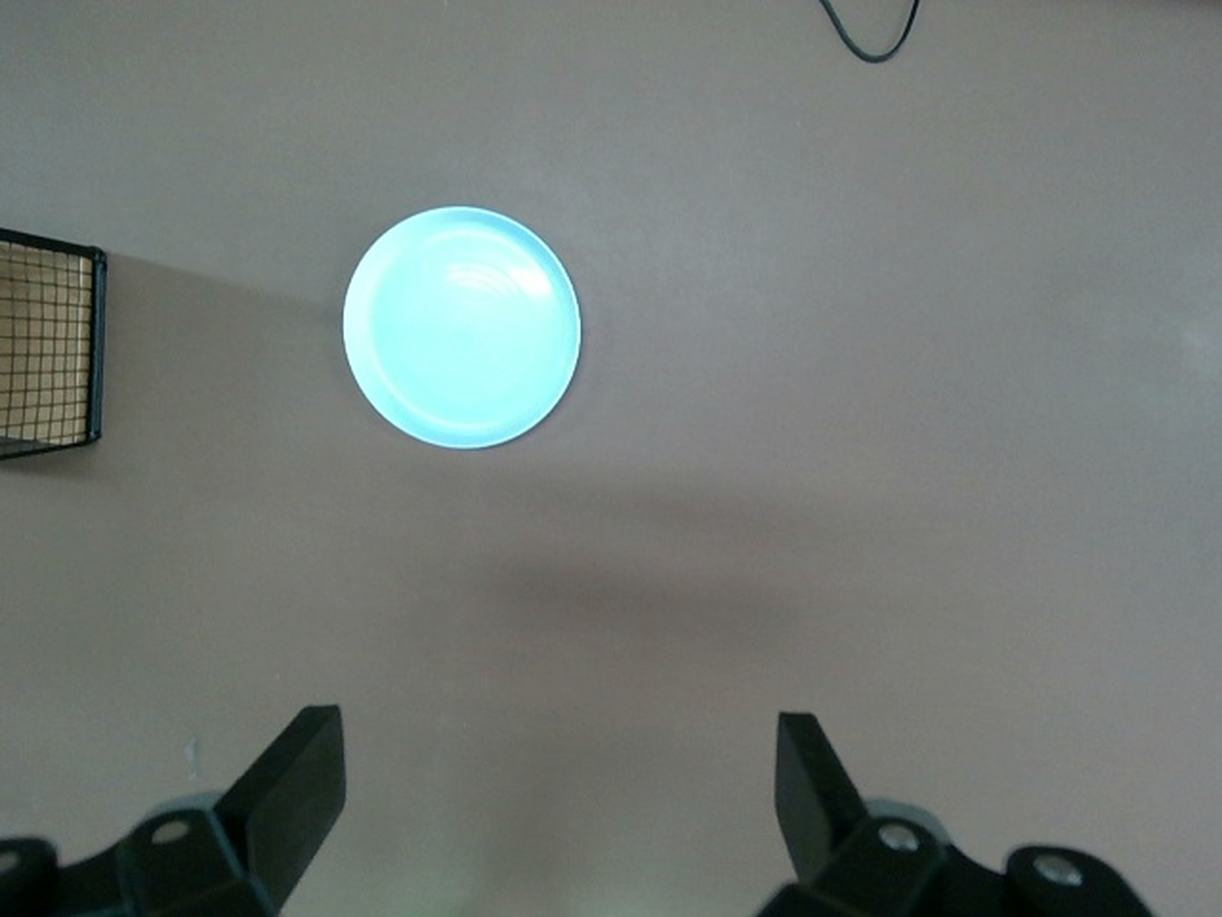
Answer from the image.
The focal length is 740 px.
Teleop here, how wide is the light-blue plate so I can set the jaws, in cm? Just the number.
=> 18.5
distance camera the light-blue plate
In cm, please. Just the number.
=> 58.5
